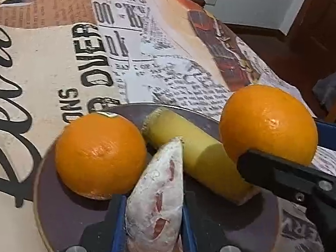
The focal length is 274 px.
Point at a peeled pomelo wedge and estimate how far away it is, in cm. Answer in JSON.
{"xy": [157, 215], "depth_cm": 9.9}
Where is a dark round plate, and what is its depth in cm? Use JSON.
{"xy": [53, 201], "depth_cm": 18.0}
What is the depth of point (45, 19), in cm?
34.7
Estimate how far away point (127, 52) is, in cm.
37.2
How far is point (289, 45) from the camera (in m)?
2.029
